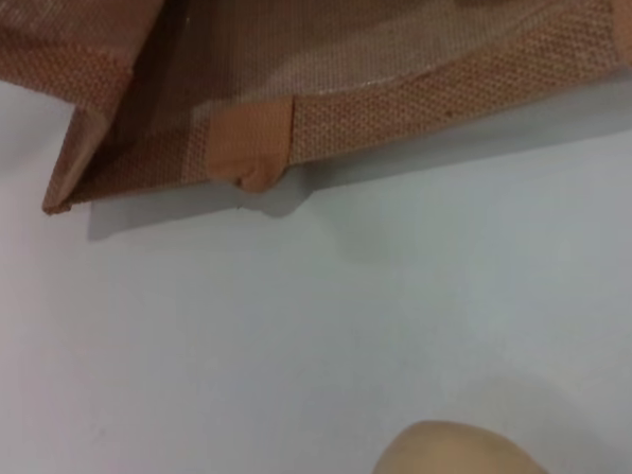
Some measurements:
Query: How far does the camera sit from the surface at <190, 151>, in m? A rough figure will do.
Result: I'd say 0.29 m.
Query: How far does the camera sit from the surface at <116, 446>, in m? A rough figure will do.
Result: I'd say 0.27 m.
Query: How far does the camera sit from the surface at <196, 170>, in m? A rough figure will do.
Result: I'd say 0.28 m.
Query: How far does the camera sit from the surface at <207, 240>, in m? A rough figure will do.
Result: I'd say 0.30 m.
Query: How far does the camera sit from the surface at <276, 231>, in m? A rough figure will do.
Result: I'd say 0.28 m.
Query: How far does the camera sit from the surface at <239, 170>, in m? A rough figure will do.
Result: I'd say 0.27 m.
